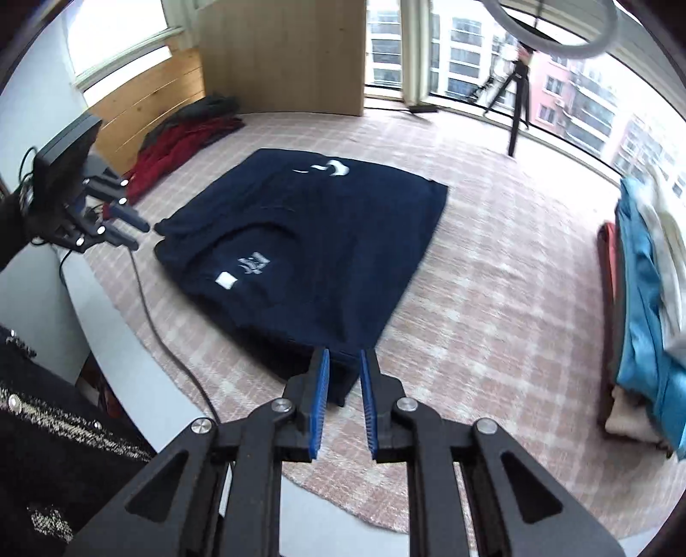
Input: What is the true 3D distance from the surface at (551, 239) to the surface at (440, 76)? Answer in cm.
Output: I get 46.9 centimeters.
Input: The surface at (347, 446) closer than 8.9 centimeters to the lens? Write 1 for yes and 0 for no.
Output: 0
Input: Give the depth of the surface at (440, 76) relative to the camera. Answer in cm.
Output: The surface at (440, 76) sits about 44.0 centimeters away.
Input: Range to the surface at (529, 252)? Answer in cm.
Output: Roughly 24.6 centimeters.
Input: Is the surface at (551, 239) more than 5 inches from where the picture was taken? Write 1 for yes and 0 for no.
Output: 1
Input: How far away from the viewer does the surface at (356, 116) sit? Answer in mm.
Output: Close to 461 millimeters.
